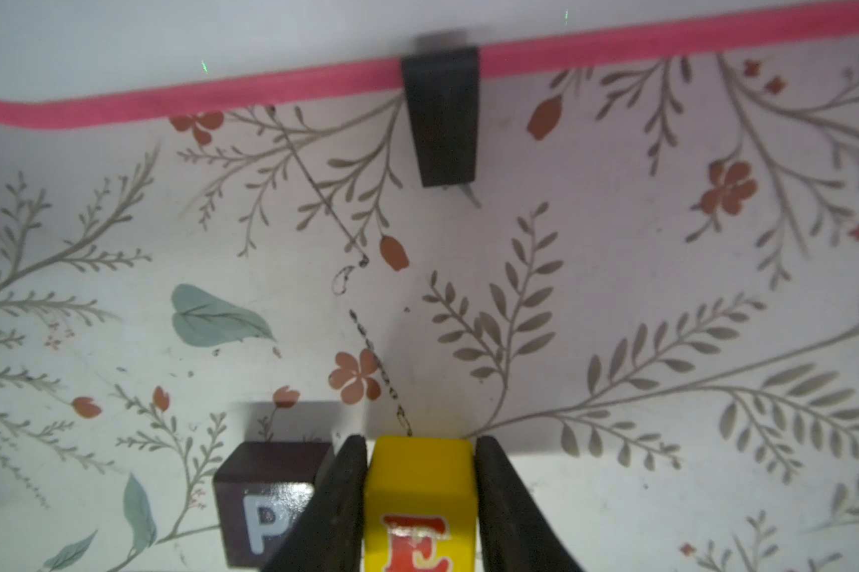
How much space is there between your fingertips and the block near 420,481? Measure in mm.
11 millimetres
